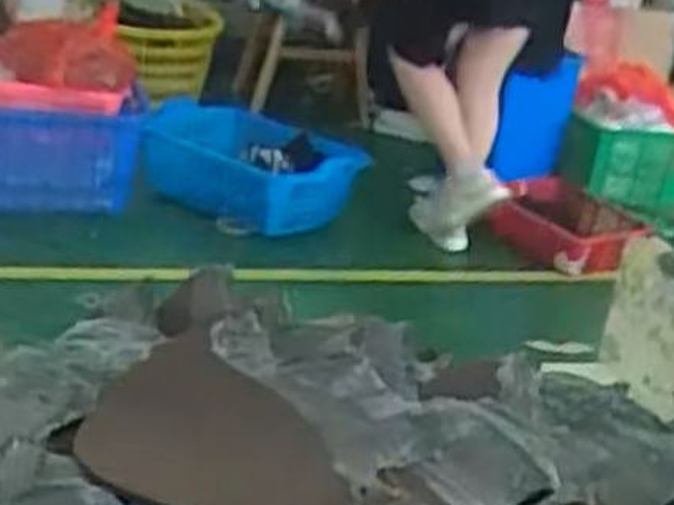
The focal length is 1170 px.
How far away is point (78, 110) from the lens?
2393mm

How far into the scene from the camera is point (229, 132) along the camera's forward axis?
2559 millimetres

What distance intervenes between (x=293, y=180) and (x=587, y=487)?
233.1cm

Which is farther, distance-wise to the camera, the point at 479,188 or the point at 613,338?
the point at 479,188

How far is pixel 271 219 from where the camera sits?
9.461 ft

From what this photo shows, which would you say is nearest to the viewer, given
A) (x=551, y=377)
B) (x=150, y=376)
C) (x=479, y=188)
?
(x=150, y=376)

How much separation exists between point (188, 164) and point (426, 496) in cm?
202.0

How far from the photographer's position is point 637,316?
0.77m

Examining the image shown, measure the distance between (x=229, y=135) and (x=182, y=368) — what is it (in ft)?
6.60

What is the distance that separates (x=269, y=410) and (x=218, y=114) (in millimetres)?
1971

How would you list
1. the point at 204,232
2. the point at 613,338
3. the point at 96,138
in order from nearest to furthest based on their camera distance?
the point at 613,338 < the point at 96,138 < the point at 204,232

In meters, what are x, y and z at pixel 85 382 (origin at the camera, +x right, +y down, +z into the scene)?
(-0.129, 0.066, 0.599)

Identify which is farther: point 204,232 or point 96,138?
point 204,232

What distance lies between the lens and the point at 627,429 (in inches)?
26.26

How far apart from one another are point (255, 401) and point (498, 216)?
2346 millimetres

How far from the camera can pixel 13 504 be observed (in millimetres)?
494

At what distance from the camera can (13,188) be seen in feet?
7.84

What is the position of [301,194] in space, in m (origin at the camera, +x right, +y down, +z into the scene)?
(-0.092, -0.148, 2.990)

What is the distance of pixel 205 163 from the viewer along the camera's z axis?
2549 mm

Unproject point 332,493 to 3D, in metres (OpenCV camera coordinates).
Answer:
(-0.002, 0.109, 0.527)

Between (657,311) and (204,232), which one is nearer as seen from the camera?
(657,311)

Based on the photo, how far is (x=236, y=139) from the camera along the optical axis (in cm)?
258.4

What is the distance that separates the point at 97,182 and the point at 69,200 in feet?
0.32
